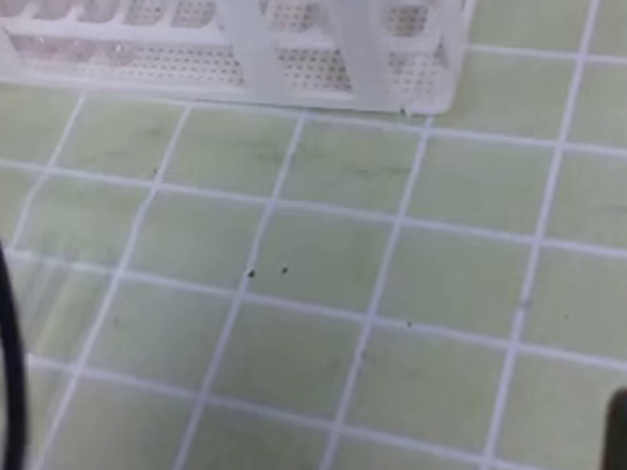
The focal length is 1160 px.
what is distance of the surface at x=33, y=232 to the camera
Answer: approx. 43.4 cm
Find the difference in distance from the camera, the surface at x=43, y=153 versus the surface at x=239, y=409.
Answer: approx. 7.5 cm
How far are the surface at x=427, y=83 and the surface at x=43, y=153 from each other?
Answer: approx. 15.3 cm
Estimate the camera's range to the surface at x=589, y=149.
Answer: approx. 40.6 cm
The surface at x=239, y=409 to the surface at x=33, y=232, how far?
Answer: approx. 11.5 cm
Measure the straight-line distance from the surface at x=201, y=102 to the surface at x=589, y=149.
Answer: approx. 14.7 cm
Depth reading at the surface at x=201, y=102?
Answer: approx. 45.1 cm
